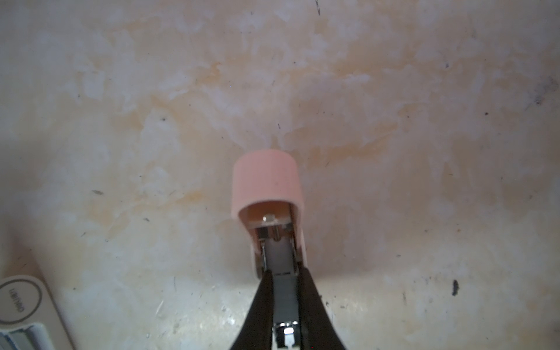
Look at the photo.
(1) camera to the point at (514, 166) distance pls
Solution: 0.126 meters.
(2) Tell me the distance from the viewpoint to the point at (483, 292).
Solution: 0.122 meters.
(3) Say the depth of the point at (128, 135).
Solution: 0.122 meters.
